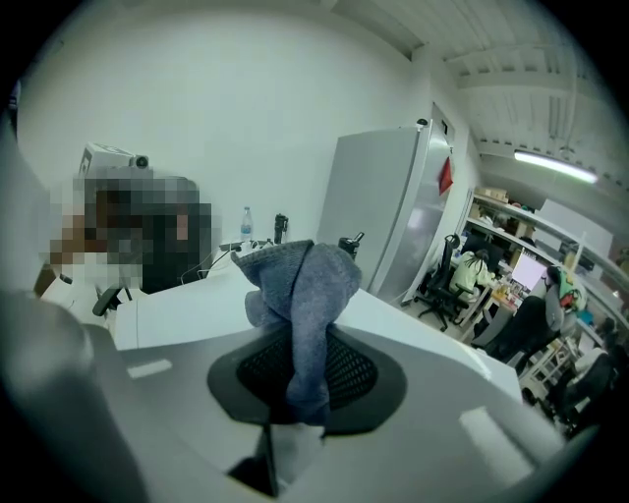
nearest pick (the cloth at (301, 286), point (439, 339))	the cloth at (301, 286)
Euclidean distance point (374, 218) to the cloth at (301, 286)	604 millimeters
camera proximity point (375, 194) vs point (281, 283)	point (281, 283)
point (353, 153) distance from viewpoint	680 millimeters
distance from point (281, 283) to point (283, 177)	908 millimeters
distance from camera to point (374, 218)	611 millimeters
